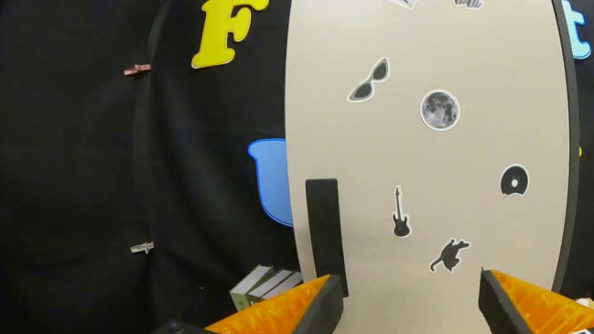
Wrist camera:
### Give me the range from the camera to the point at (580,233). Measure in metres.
0.646m.

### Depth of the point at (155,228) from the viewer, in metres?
1.005m.

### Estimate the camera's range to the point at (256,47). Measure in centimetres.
90.8cm.

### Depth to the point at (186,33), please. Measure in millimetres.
990mm.

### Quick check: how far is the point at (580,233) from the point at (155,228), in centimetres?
150.1cm.

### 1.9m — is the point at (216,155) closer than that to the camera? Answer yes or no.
Yes.

